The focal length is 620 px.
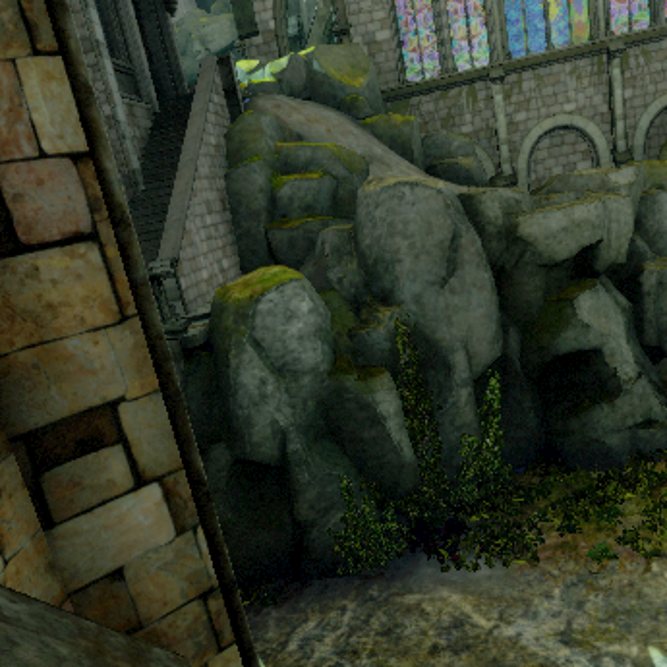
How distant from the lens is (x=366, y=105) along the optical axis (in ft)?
83.3

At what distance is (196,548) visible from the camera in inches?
152

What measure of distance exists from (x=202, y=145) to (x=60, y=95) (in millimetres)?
16168

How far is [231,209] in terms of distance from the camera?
66.5ft

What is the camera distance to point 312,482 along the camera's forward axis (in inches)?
527

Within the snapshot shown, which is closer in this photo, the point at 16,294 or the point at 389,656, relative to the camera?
the point at 16,294

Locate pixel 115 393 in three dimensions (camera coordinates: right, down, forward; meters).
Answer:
(-1.24, 0.35, 3.52)

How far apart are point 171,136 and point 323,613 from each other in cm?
1531

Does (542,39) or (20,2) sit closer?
(20,2)

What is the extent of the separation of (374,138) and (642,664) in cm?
1966

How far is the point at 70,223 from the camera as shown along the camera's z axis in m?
3.35

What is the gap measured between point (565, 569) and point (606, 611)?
1.49 metres

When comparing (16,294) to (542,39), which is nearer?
(16,294)

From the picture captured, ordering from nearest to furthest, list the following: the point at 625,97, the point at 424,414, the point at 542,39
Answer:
the point at 424,414 → the point at 625,97 → the point at 542,39

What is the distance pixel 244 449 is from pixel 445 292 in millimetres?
6147

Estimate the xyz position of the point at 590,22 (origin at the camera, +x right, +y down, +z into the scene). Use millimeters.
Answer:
(10921, -13048, 27090)

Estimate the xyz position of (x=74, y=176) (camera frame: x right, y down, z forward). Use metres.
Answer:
(-1.36, -0.80, 3.35)

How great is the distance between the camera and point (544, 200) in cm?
1710

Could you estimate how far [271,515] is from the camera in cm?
1352

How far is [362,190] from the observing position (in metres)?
15.9

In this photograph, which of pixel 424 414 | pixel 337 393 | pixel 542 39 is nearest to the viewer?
pixel 337 393

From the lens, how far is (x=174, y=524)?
12.3ft

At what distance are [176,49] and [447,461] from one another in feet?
62.4
